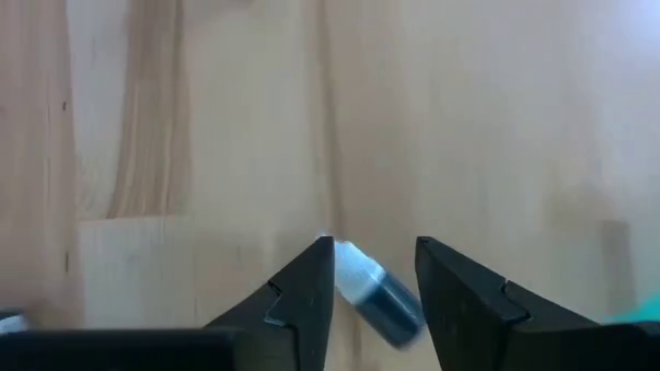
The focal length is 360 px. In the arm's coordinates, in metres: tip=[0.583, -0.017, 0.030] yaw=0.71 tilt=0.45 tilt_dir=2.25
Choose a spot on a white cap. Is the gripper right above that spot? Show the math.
White cap: at (355, 270)
Going straight down, the gripper lands at: (375, 251)
Offset right in the picture ≈ -0.009 m
Offset up in the picture ≈ -0.007 m
Picture right, in the arm's axes = (cos(yaw), sin(yaw)) = (cos(0.71), sin(0.71)) = (0.758, 0.652)
Picture up, in the arm's axes = (-sin(yaw), cos(yaw)) = (-0.652, 0.758)
Move = offset right × picture right + offset up × picture up = -0.009 × (0.758, 0.652) + (-0.007) × (-0.652, 0.758) = (-0.002, -0.011) m
Goal = tip + move = (0.583, -0.017) + (-0.002, -0.011) = (0.581, -0.028) m
Length of the move = √((-0.002)² + (-0.011)²) = 0.011 m
Lined up (within 0.02 m)? 0.011 < 0.02, so yes
